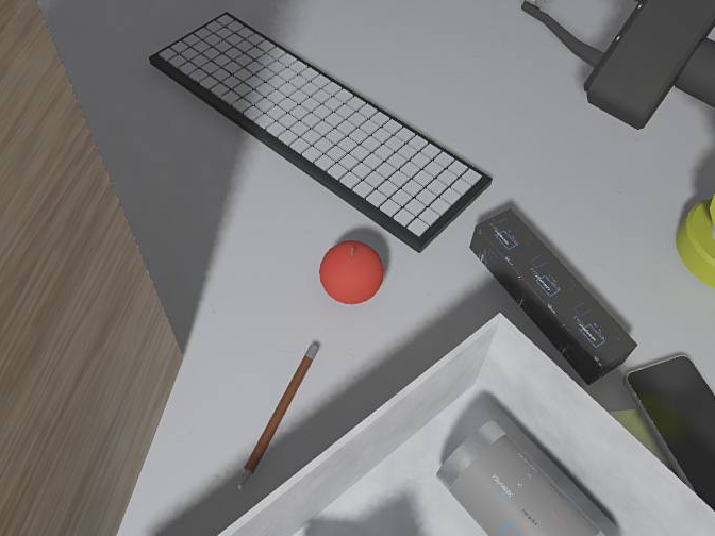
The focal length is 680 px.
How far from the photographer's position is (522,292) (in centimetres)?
65.5

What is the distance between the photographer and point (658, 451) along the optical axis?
59.2 cm

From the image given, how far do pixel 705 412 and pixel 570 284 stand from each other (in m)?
0.16

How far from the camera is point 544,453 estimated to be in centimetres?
58.5

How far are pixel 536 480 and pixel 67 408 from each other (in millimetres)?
335

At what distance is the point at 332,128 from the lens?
783 mm

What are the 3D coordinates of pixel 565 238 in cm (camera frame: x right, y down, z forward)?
(22.3, -3.1, 72.2)

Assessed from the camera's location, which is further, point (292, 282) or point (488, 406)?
point (292, 282)

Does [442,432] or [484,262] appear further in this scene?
[484,262]

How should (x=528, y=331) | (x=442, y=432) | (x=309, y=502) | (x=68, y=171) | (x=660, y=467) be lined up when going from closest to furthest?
1. (x=68, y=171)
2. (x=660, y=467)
3. (x=309, y=502)
4. (x=442, y=432)
5. (x=528, y=331)

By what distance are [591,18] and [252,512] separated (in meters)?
0.82

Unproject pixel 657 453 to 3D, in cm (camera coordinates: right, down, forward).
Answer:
(26.4, 16.3, 59.1)

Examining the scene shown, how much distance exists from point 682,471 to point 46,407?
500 mm

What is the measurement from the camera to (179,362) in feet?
2.04

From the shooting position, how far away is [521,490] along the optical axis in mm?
501

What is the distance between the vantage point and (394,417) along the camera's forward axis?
0.51 metres

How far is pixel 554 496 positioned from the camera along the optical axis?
504 millimetres
